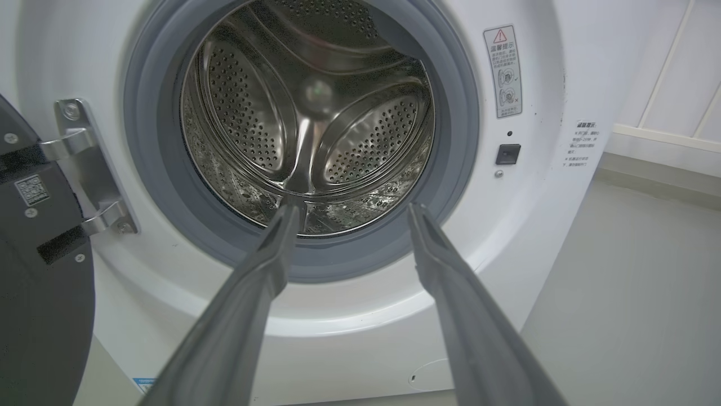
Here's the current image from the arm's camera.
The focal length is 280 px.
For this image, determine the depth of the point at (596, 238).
0.923 metres
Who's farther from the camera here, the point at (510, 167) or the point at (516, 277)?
the point at (516, 277)
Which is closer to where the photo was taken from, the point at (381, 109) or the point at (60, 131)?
the point at (60, 131)
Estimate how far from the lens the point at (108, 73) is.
0.221 metres
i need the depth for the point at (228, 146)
0.642 metres
